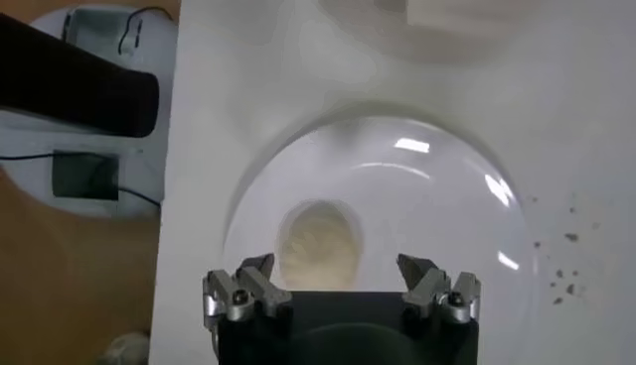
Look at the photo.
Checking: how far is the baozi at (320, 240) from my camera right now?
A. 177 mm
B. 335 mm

B

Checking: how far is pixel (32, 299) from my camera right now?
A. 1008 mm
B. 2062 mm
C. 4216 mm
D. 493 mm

A

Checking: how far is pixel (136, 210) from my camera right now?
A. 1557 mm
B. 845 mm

B

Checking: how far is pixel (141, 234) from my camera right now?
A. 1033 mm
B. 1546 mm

A

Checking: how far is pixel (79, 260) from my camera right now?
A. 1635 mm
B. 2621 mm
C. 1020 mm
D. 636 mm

C

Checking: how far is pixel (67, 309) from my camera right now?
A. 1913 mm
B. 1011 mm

B

